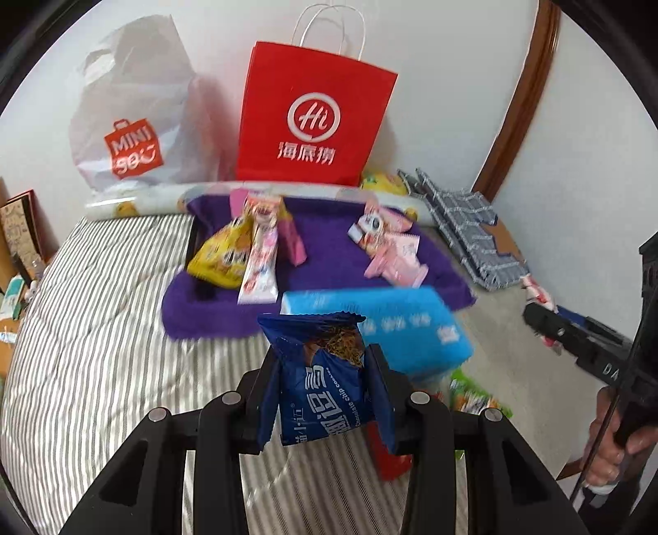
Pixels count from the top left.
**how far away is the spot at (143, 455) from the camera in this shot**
roughly 4.7 cm

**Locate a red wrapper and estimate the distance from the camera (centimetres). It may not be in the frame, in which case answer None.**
(391, 461), 15.4 cm

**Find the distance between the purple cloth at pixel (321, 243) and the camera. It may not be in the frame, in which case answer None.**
roughly 34.3 cm

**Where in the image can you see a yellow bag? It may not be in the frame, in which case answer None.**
(222, 255)

